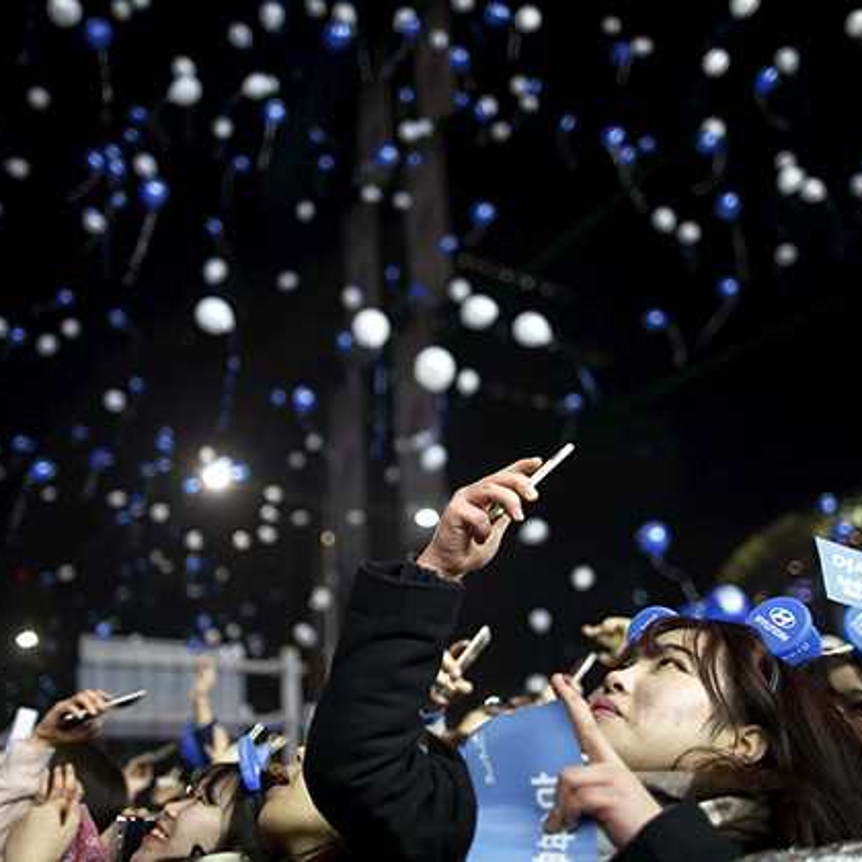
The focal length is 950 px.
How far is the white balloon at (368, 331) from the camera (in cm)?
403.9
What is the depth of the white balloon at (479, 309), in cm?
432.0
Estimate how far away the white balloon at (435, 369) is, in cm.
403.1
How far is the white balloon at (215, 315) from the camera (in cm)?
391.2
